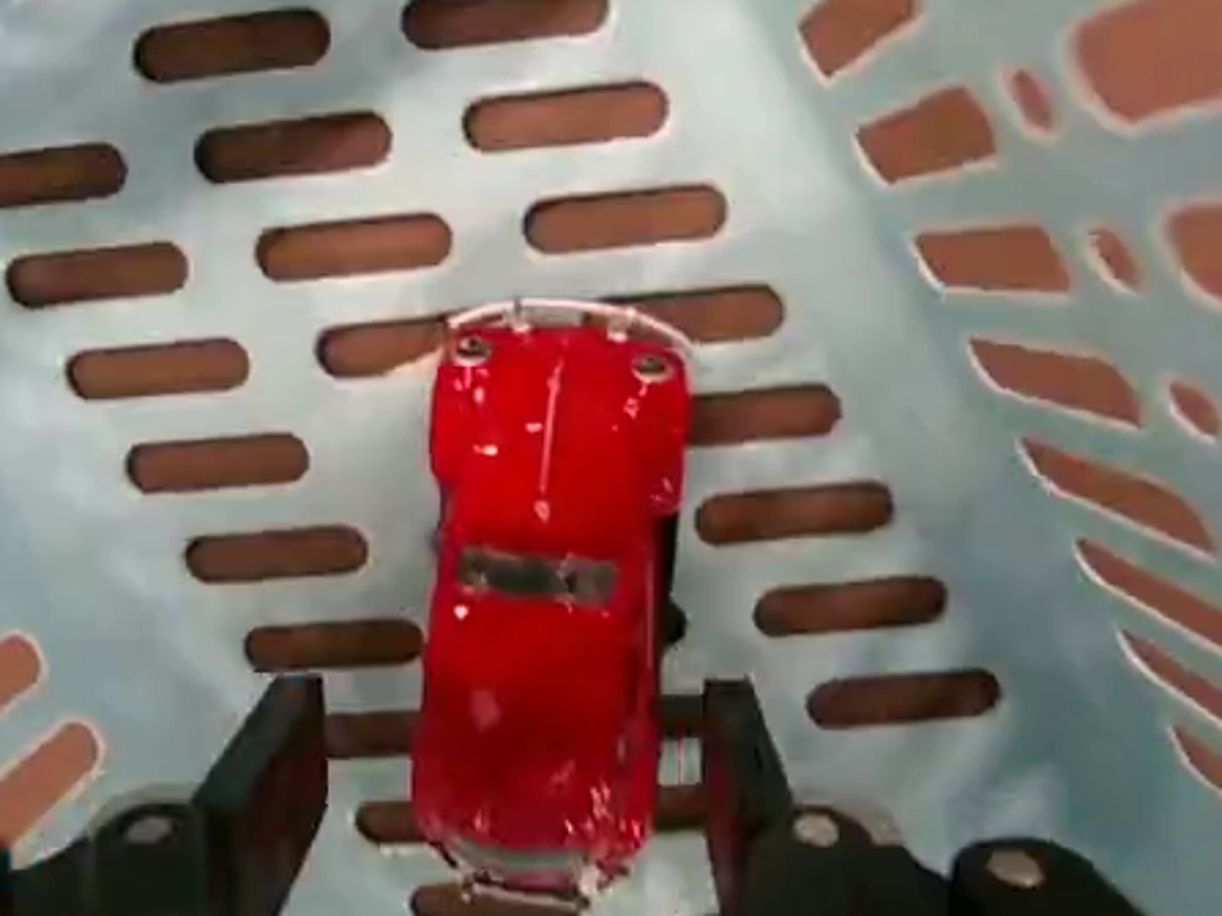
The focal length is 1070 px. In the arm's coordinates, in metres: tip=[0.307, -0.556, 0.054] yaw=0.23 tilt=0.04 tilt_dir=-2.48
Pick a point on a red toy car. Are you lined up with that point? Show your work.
Red toy car: at (545, 602)
Spot straight below the gripper: (524, 691)
Offset right in the picture ≈ 0.003 m
Offset up in the picture ≈ 0.014 m
Picture right, in the arm's axes = (cos(yaw), sin(yaw)) = (cos(0.23), sin(0.23)) = (0.974, 0.228)
Picture up, in the arm's axes = (-sin(yaw), cos(yaw)) = (-0.228, 0.974)
Move = offset right × picture right + offset up × picture up = 0.003 × (0.974, 0.228) + 0.014 × (-0.228, 0.974) = (0.000, 0.014) m
Goal = tip + move = (0.307, -0.556) + (0.000, 0.014) = (0.307, -0.542) m
Distance to move = √(0.000² + 0.014²) = 0.014 m
Lined up (within 0.02 m)? 0.014 < 0.02, so yes
